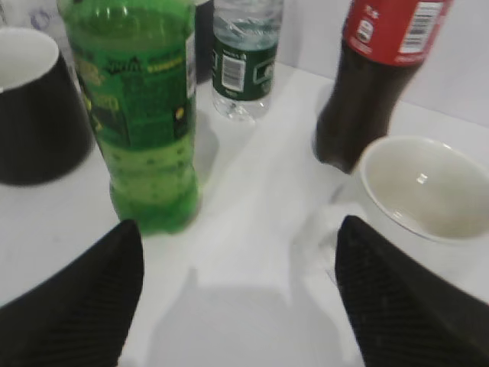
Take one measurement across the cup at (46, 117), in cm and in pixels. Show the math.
True size ≈ 11.1 cm
Endpoints: (46, 35), (46, 180)
Size in pixels = 180 - 35 = 145 px
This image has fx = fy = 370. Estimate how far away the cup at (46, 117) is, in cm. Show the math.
Distance = focal length * true size / size in pixels = 370 * 11.1 / 145 = 28.3 cm
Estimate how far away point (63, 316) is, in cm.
7.0
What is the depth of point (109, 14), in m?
0.16
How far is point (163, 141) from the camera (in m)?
0.21
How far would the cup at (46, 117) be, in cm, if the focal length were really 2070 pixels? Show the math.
Distance = focal length * true size / size in pixels = 2070 * 11.1 / 145 = 158.5 cm
